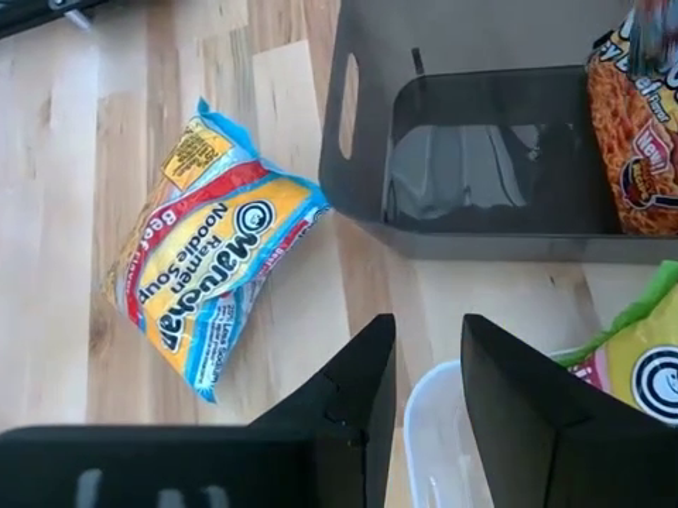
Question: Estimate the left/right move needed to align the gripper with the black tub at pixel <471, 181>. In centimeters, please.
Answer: right: 3.8 centimeters

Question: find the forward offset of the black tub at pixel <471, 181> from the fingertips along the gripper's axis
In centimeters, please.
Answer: roughly 17.1 centimeters

